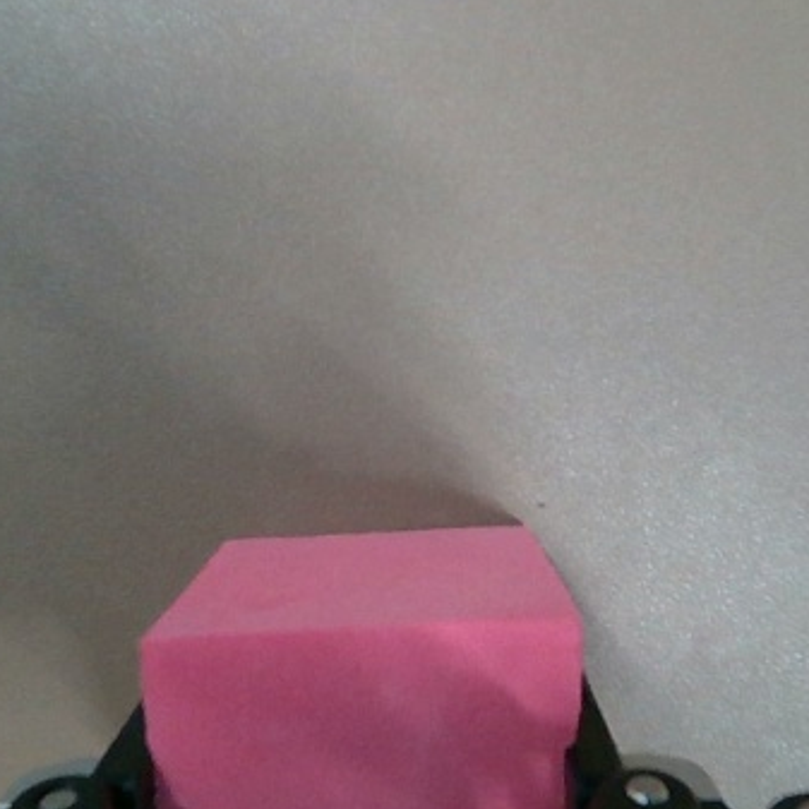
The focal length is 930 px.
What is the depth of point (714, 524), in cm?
18.3
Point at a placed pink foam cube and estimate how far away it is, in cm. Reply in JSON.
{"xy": [363, 697], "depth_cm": 12.4}
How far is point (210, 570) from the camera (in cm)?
15.8
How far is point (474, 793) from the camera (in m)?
0.125
